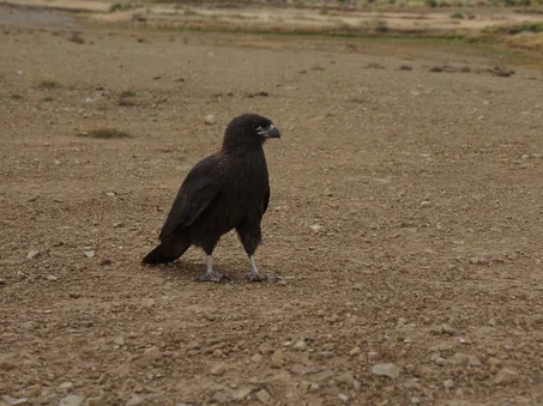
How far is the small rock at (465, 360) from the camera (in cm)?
496.1
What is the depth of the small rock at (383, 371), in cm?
478.9
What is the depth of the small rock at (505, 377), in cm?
477.3
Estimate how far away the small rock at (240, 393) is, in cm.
451.2
